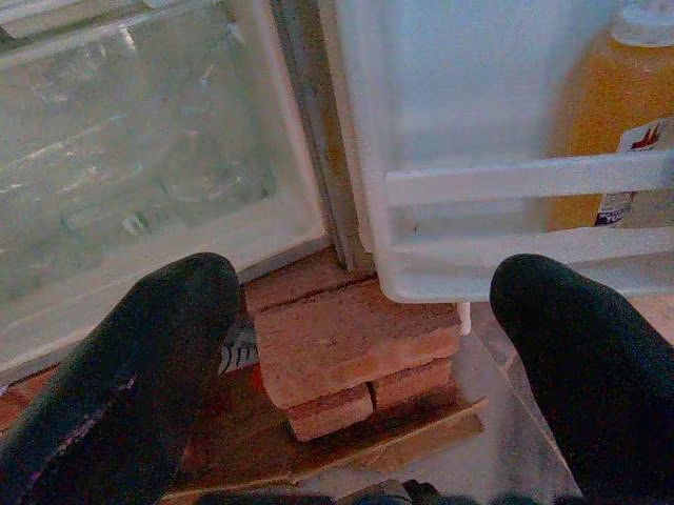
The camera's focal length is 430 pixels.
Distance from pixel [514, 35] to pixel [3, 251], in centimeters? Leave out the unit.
49.9
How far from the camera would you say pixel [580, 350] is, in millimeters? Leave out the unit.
71
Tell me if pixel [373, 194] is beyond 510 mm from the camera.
no
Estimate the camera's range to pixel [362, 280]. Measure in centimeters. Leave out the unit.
45.5
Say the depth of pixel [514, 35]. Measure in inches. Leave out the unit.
9.8
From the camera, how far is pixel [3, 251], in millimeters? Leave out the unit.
435
